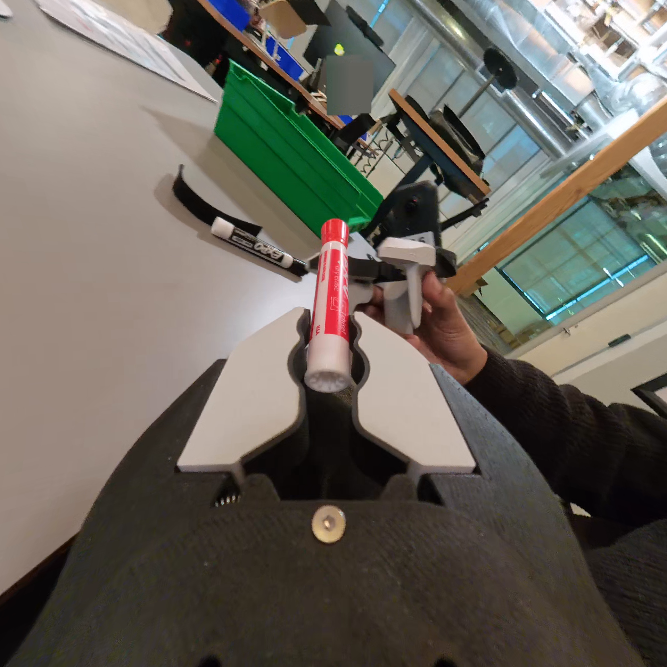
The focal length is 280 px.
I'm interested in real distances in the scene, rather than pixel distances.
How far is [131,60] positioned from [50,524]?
0.64 meters

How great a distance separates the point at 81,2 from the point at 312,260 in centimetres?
68.5

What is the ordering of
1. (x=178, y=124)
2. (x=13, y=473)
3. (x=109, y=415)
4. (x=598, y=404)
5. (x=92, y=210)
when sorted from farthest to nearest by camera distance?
(x=178, y=124), (x=598, y=404), (x=92, y=210), (x=109, y=415), (x=13, y=473)

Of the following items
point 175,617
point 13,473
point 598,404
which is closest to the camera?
point 175,617

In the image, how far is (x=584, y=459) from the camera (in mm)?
334

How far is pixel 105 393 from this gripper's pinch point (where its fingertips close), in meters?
0.12

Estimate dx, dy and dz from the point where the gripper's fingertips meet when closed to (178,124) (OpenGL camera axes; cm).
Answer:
(-22.7, 30.0, -26.9)

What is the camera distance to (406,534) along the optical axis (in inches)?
1.92

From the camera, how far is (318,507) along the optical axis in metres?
0.05

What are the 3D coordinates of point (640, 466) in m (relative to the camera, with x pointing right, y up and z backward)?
(0.349, -0.151, -0.318)

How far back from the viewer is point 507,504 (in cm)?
5.7

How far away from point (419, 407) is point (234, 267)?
260 mm

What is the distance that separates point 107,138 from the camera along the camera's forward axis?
282mm

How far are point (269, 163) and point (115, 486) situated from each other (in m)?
0.52

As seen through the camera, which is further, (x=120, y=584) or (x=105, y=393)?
(x=105, y=393)

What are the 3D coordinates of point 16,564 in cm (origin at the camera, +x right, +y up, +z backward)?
(-11.2, -8.2, -9.9)

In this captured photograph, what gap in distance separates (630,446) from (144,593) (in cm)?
48.1

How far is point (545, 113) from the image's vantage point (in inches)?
167.66

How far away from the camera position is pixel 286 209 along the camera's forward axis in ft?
1.58

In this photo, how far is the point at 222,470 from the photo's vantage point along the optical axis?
0.206 feet

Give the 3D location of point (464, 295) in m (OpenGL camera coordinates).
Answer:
(1.890, 0.552, -4.023)

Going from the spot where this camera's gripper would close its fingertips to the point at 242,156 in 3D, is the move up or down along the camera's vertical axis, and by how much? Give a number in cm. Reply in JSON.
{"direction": "up", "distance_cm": 29.5}

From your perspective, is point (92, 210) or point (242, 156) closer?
point (92, 210)

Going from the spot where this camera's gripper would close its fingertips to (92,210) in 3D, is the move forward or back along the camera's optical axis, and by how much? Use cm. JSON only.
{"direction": "forward", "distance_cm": 7.1}

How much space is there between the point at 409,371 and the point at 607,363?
317.8 centimetres

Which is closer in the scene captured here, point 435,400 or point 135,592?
point 135,592

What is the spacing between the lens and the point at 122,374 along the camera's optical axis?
0.519ft
